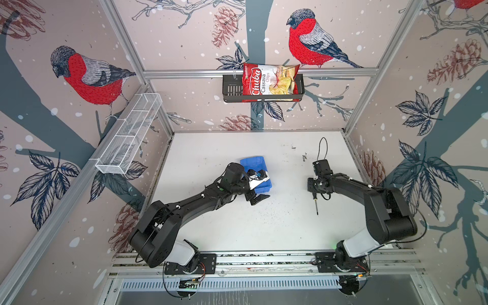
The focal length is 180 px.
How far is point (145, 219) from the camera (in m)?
0.454
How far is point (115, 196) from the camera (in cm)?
78.5
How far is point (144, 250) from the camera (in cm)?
42.7
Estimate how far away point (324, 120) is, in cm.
122.3
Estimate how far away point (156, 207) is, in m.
0.460
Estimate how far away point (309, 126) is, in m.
1.266
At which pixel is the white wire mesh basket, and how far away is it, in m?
(131, 130), 0.812 m
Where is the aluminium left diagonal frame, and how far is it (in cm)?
(91, 172), 61.5 cm
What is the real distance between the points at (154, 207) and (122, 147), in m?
0.421
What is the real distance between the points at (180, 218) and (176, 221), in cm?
2.3
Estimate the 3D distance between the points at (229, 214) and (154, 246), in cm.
49.5
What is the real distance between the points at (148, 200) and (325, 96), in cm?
114.6
